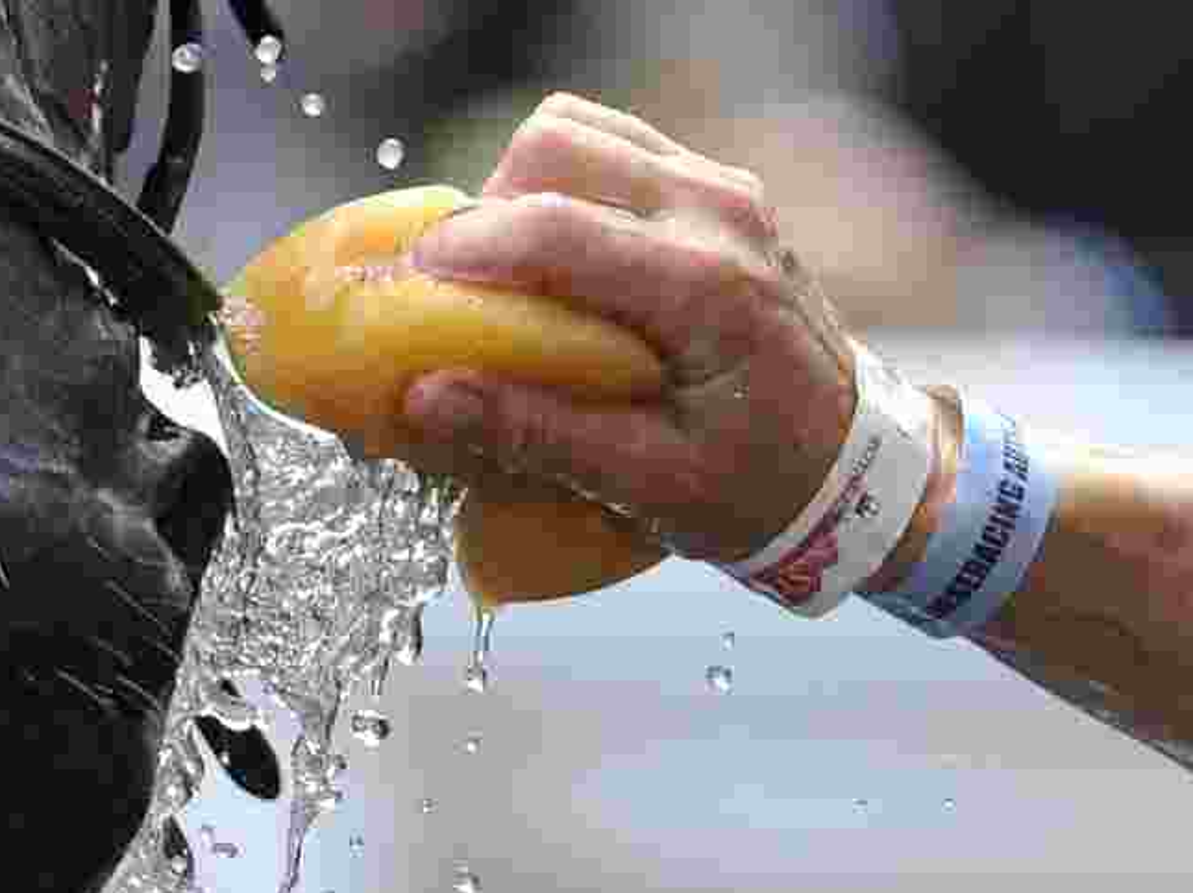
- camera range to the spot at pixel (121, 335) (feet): 4.5
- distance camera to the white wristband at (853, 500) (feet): 4.9
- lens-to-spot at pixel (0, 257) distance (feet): 4.4
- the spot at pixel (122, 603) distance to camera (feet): 4.3
